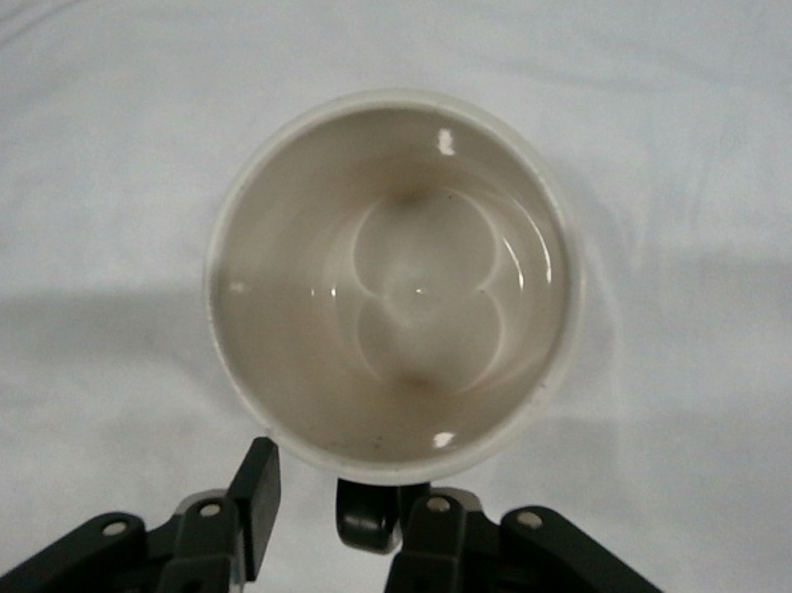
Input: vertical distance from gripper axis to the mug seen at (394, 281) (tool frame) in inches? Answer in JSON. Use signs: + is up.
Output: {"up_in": 2.1}
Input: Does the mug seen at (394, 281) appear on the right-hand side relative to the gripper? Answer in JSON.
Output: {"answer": true}
